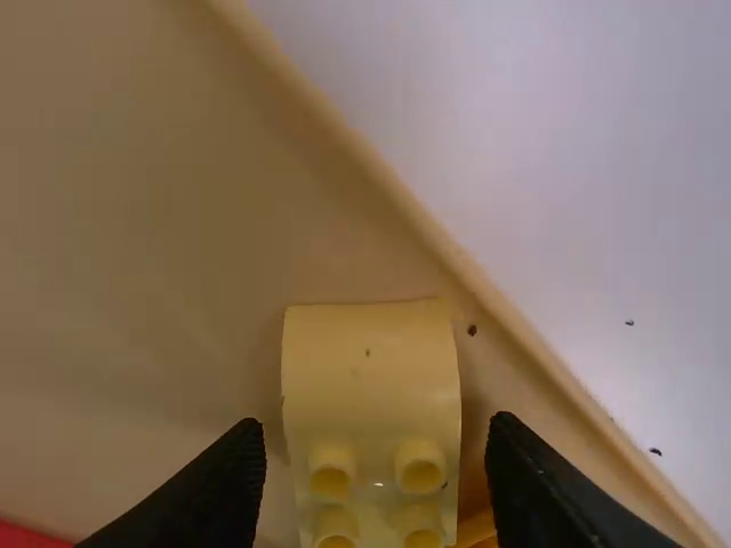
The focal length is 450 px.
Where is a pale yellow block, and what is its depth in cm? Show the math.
Location: (371, 378)
Endpoints: (282, 422), (460, 422)
Apparent size = 460 − 282 = 178 px
Actual size ≈ 3.2 cm
Distance = focal length × actual size / apparent size = 450 × 3.2 / 178 = 8.1 cm
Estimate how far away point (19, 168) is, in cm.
8.2
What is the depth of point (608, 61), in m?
0.081
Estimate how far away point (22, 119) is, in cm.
7.9
